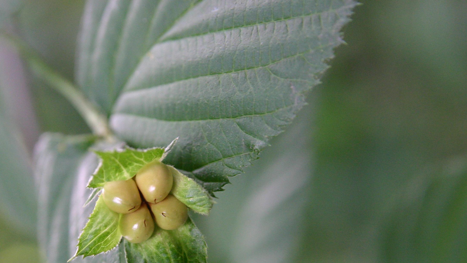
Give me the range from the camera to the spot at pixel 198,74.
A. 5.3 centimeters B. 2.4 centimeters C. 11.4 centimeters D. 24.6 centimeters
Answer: C. 11.4 centimeters
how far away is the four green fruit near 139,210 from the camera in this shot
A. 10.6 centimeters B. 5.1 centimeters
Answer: A. 10.6 centimeters
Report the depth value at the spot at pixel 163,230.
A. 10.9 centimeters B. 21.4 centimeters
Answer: A. 10.9 centimeters
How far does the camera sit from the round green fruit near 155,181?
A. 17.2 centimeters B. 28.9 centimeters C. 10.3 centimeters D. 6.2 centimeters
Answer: C. 10.3 centimeters
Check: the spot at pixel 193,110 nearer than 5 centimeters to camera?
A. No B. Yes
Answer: A. No
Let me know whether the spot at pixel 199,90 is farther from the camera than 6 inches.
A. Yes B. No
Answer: B. No
